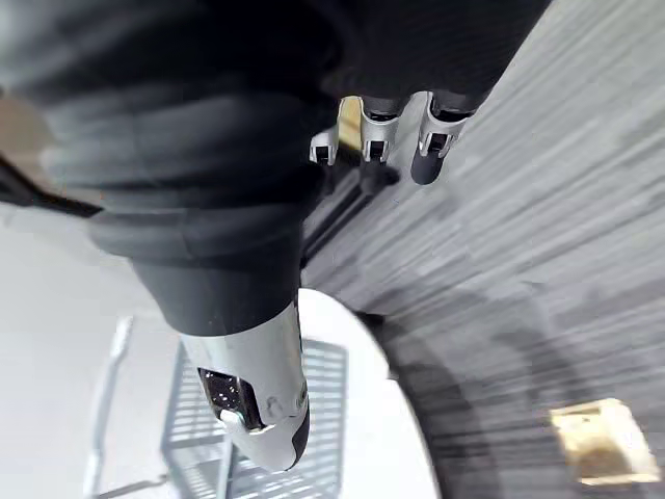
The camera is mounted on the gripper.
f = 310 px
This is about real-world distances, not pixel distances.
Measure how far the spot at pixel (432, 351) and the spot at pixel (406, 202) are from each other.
0.434 m

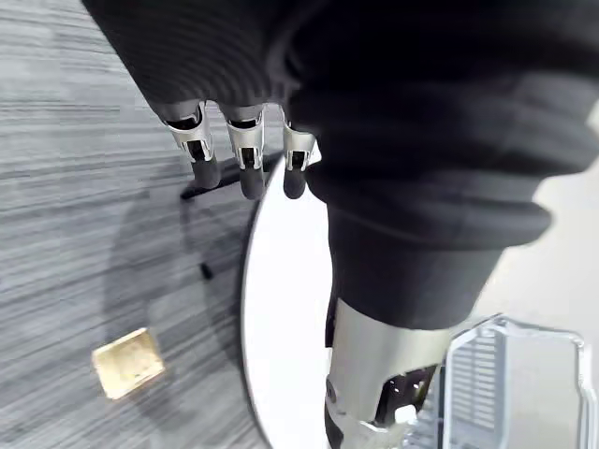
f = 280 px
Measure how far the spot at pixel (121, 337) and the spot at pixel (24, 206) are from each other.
0.322 m

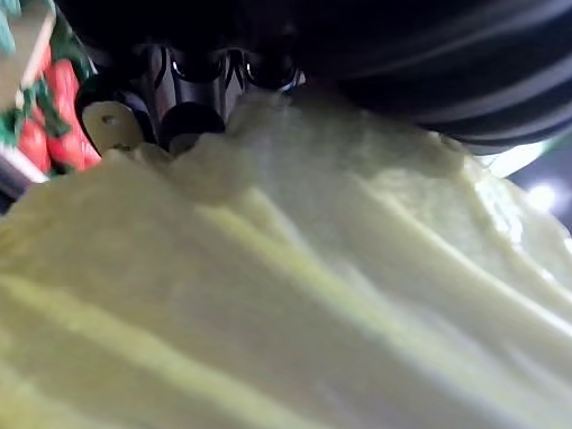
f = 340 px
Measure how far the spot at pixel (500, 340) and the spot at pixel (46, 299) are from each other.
0.082 m

